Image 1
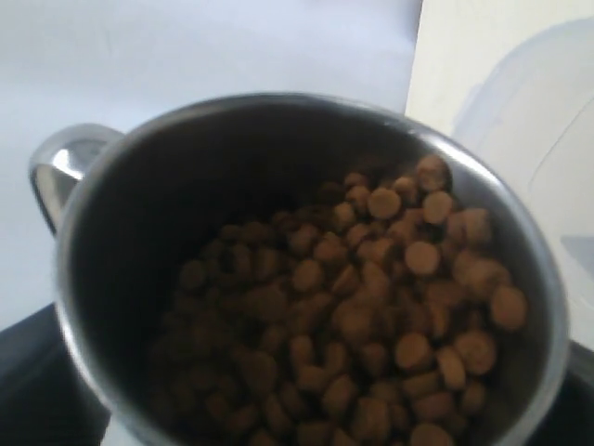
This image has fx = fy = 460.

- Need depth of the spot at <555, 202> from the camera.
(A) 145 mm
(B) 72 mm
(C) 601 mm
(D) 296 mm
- D
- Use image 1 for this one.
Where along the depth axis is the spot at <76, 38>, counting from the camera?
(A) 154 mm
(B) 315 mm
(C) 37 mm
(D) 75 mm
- B
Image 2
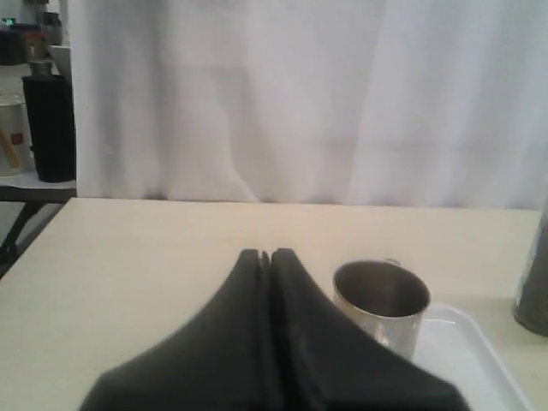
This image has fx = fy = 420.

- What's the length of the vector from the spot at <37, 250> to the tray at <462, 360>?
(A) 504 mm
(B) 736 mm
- A
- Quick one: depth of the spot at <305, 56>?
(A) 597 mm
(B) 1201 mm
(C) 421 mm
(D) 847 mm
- A
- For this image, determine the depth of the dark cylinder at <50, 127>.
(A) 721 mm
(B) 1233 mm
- A
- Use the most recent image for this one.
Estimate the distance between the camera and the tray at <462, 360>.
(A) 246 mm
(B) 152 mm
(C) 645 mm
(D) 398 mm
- D
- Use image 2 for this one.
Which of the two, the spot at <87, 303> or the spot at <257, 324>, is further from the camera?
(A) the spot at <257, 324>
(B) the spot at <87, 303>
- B
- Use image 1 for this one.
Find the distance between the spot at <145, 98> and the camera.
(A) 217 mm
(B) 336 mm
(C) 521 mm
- B
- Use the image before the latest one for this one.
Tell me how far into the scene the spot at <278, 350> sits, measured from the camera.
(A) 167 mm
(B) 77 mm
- B
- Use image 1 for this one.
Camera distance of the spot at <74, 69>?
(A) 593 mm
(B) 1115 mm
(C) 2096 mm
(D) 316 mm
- D
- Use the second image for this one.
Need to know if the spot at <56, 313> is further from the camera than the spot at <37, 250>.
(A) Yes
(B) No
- B
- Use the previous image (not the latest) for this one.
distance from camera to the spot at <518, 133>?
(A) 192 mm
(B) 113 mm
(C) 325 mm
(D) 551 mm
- C
